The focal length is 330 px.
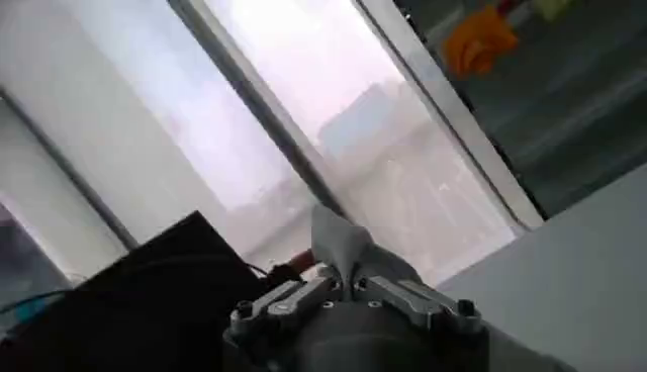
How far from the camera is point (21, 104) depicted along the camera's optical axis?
2009 millimetres

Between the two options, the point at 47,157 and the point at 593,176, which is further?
the point at 47,157

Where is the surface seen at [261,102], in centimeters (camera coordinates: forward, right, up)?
(172.6, -32.7, 45.3)

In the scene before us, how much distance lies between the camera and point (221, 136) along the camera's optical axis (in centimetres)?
181.4

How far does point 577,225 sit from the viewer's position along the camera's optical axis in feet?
1.63

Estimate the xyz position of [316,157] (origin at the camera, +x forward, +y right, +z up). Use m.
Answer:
(1.742, -0.040, 0.172)

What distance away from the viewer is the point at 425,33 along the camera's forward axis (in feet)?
4.36

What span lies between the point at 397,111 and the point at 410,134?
127 mm

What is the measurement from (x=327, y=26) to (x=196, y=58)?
0.70m

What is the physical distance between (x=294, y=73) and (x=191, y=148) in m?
0.72

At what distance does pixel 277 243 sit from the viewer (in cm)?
191.3

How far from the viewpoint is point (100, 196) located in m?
2.08

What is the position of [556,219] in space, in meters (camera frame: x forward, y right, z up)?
(0.540, 0.379, -0.048)

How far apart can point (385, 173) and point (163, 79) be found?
4.228 ft

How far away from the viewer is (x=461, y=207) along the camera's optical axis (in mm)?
1628

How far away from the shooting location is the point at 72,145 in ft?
6.61

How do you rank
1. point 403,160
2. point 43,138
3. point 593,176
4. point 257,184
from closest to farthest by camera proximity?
point 593,176, point 403,160, point 257,184, point 43,138

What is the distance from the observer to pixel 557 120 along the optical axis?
1042 millimetres

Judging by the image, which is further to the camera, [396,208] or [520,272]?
[396,208]

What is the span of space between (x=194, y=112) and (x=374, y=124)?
971mm

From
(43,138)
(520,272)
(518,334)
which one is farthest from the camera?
(43,138)

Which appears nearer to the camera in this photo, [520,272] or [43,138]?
[520,272]

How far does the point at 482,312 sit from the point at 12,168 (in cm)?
283.0
